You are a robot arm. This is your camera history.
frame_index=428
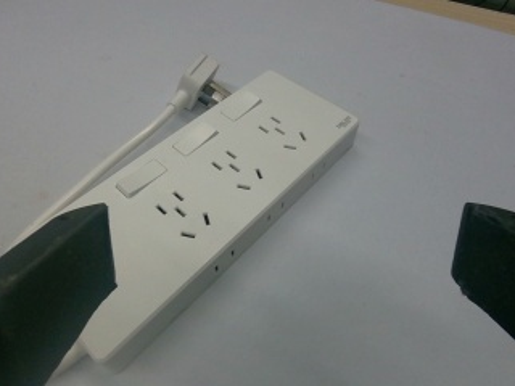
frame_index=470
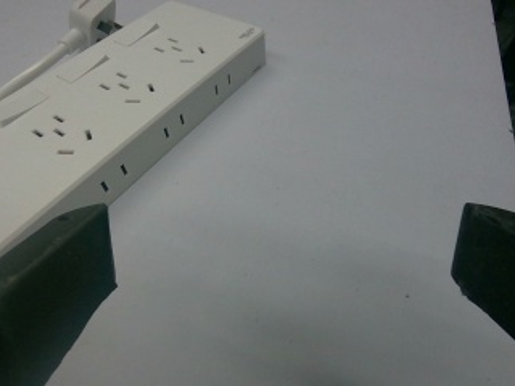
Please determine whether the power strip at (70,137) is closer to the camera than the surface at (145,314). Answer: no
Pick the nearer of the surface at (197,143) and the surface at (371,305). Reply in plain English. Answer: Between the surface at (197,143) and the surface at (371,305), the one closer to the camera is the surface at (371,305).
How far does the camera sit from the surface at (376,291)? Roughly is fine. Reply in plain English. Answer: The surface at (376,291) has a depth from the camera of 6 inches.
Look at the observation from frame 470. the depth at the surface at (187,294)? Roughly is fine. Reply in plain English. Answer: Along the camera's viewing axis, the surface at (187,294) is 6 inches out.
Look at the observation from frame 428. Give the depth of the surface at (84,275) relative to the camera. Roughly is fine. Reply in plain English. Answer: In camera coordinates, the surface at (84,275) has a depth of 3 inches.
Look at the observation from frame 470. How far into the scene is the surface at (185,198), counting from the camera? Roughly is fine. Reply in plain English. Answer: From the lens, the surface at (185,198) is about 7 inches away.
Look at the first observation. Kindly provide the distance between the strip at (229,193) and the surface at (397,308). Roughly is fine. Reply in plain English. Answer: The distance separating the strip at (229,193) and the surface at (397,308) is roughly 4 inches.
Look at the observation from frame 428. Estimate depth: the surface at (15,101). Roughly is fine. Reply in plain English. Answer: From the lens, the surface at (15,101) is about 11 inches away.
